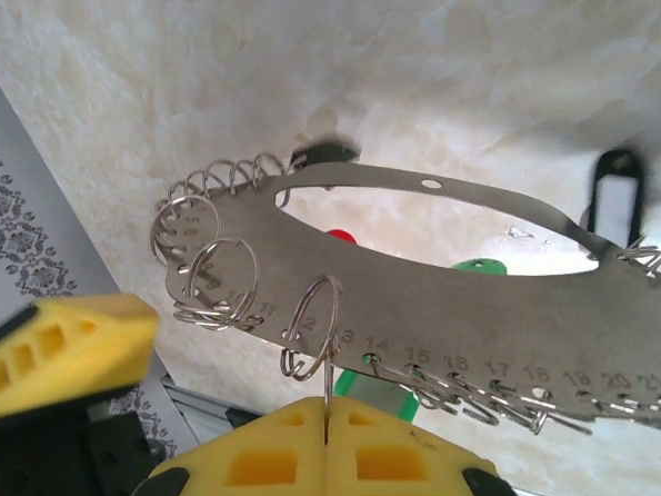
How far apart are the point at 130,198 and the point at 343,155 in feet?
1.05

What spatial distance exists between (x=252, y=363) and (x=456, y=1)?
0.41m

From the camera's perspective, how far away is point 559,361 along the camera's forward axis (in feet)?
0.35

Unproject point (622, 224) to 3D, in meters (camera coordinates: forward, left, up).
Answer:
(0.188, -0.126, 0.010)

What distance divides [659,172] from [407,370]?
5.75 inches

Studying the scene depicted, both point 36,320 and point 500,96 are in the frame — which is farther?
point 500,96

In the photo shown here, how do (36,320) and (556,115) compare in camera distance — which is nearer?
(36,320)

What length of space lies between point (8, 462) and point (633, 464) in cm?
29.8

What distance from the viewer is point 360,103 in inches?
9.59

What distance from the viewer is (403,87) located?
0.22 metres

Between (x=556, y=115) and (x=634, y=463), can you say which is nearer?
(x=556, y=115)

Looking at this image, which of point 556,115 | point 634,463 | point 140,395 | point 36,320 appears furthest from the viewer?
point 140,395

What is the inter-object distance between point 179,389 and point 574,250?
25.93 inches

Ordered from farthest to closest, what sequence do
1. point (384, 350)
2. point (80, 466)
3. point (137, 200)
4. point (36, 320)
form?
point (137, 200) > point (80, 466) > point (36, 320) > point (384, 350)

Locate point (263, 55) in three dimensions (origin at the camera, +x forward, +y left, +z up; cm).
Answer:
(27.0, 4.1, 11.9)

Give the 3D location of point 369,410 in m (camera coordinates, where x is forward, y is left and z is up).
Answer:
(0.081, -0.007, -0.030)

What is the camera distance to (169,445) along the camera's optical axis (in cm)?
75.2

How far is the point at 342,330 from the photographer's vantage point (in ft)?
0.34

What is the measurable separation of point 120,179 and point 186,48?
0.22 metres

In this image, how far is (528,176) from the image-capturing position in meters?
0.20

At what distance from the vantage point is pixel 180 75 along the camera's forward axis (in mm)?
330

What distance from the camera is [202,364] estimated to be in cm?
59.1

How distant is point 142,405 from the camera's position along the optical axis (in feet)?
2.40
